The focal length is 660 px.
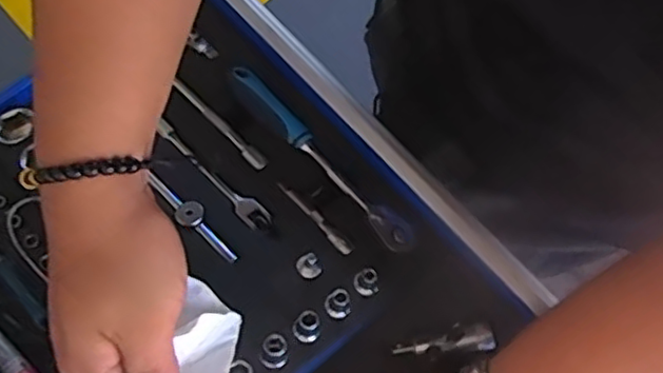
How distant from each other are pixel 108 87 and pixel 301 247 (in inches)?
6.90

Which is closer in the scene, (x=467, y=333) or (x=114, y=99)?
(x=114, y=99)

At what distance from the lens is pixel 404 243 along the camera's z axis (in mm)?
449

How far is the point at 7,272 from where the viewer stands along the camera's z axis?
1.491 ft

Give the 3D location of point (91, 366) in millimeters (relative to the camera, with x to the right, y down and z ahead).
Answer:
(-107, 81, 310)

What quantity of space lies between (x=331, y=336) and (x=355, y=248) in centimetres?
6.4

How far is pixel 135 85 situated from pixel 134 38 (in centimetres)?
2.3

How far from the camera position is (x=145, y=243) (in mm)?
308

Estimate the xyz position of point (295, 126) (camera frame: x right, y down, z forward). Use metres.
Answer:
(-0.025, -0.043, 0.477)

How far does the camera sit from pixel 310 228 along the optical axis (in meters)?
0.452

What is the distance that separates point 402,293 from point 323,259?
60 millimetres

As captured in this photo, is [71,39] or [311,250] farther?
[311,250]

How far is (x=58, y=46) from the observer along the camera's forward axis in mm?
312

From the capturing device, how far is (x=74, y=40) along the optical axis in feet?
1.026

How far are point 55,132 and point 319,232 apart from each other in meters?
0.193

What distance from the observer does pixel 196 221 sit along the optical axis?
17.45 inches

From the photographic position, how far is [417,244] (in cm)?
45.0

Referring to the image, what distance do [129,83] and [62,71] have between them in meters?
0.029

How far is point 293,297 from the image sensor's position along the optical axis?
422 mm

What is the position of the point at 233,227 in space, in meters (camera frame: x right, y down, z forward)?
(-0.064, 0.027, 0.446)

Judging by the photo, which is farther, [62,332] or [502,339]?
[502,339]
